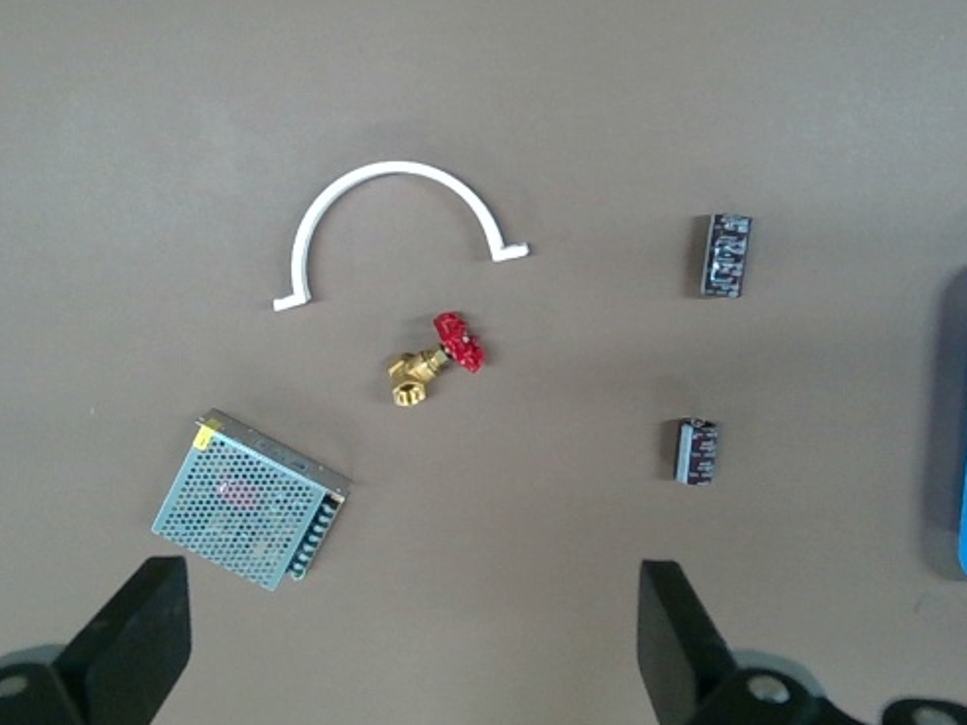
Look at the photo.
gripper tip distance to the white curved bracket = 45 centimeters.
